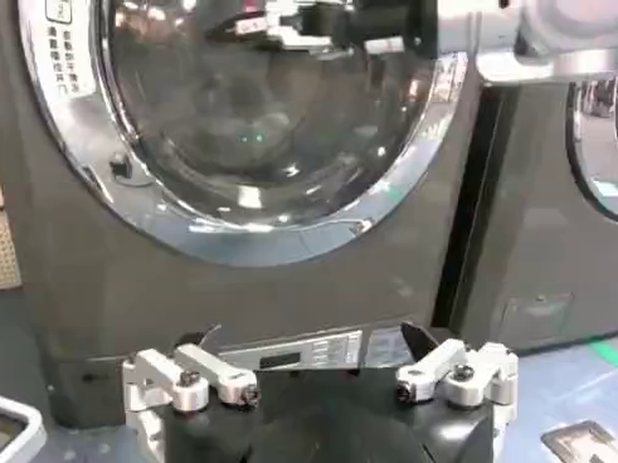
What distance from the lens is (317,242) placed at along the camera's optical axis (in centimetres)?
62.0

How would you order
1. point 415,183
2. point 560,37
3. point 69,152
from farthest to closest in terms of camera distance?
point 415,183
point 69,152
point 560,37

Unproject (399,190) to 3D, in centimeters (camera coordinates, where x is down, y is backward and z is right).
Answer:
(-6.3, -64.5, 13.9)

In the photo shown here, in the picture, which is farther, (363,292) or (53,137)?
(363,292)

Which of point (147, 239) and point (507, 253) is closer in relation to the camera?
point (147, 239)

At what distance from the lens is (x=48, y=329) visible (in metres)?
0.56

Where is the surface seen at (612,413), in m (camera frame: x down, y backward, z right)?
(0.320, -0.734, 0.533)

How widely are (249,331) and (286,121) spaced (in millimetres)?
327

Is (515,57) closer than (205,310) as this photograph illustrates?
Yes

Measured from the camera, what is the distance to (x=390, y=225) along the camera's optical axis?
2.274 ft

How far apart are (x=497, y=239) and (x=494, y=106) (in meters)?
0.23

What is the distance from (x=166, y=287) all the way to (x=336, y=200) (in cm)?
27.5

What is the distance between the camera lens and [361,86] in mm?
598

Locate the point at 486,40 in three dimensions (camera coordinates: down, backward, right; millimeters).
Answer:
(-141, -310, 131)

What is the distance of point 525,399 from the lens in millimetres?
751

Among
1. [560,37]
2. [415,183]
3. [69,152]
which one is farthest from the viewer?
[415,183]

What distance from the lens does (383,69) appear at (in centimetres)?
59.6

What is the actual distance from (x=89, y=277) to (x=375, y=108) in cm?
46.5

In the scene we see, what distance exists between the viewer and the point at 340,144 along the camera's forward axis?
0.62 metres

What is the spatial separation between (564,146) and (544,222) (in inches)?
5.39

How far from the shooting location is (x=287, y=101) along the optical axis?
564mm

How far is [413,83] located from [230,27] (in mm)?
347

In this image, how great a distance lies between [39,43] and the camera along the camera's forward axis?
1.366 ft
